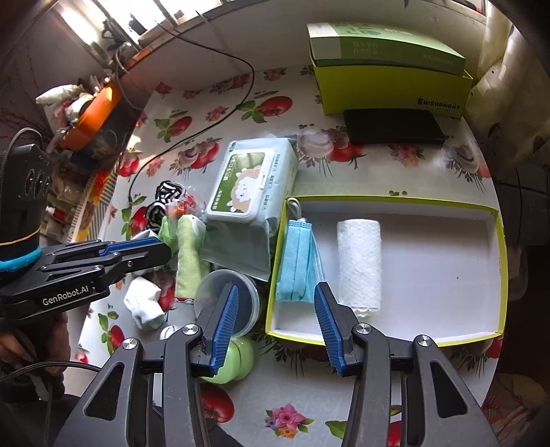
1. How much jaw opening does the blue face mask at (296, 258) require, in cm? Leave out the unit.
4.3
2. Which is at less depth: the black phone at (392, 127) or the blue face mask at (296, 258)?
blue face mask
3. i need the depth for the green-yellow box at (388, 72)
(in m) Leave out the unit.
0.205
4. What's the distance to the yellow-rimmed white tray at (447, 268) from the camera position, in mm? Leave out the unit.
182
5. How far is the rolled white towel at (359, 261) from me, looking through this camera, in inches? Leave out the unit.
7.8
